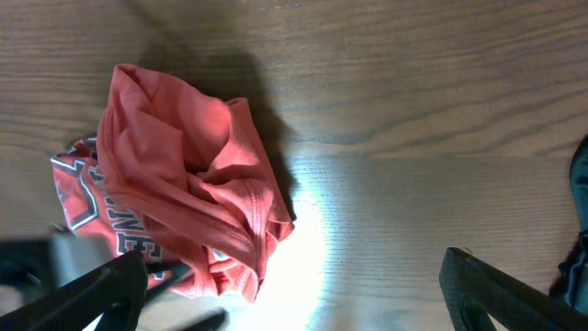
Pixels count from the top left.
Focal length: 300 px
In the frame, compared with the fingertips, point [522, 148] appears higher.
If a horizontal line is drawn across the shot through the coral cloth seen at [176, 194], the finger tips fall below it.
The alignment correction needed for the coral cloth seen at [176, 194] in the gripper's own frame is 9.1 cm to the left and 4.8 cm down.
